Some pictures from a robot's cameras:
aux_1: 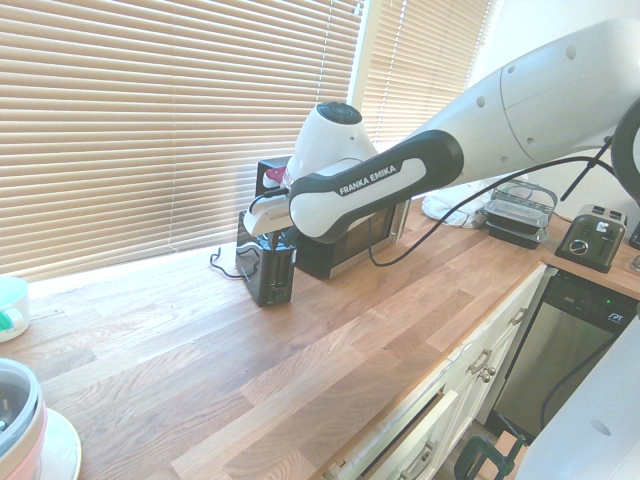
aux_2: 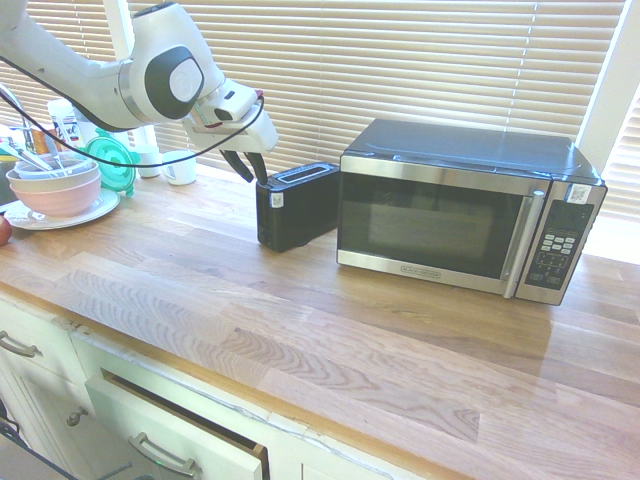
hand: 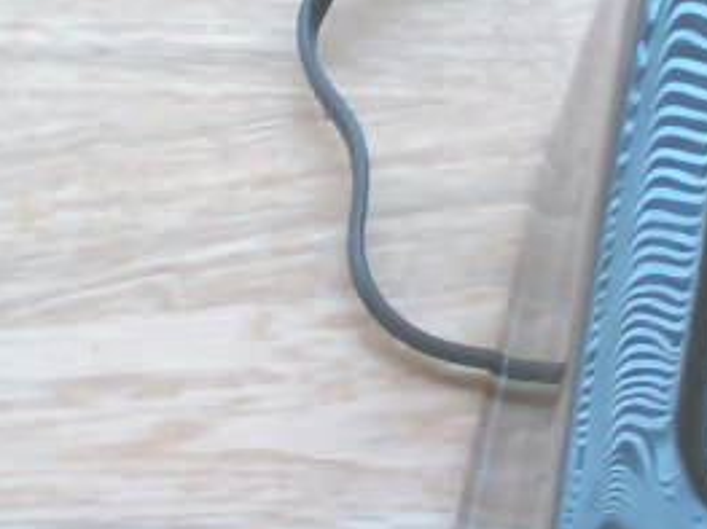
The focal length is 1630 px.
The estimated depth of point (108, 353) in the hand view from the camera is 12.9 inches.
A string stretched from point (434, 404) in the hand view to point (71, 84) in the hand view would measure 4.2 inches.
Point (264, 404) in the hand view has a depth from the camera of 12.8 inches.
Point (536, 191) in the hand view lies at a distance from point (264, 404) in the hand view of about 3.1 inches.
